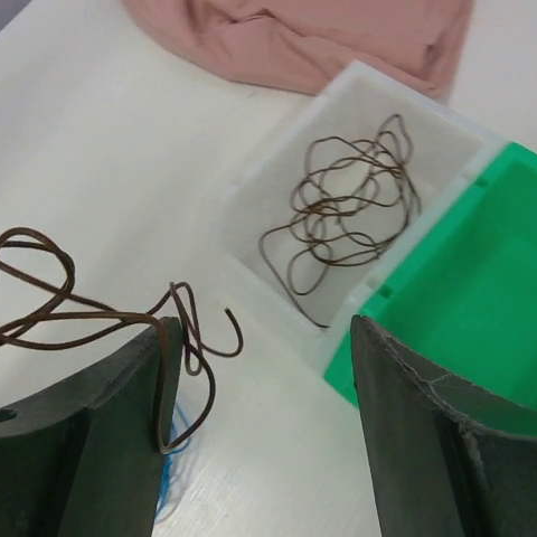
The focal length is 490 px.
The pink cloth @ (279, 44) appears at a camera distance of 42.8 cm.
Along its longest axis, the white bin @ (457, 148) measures 18.3 cm.
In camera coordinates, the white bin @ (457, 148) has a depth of 31.0 cm.
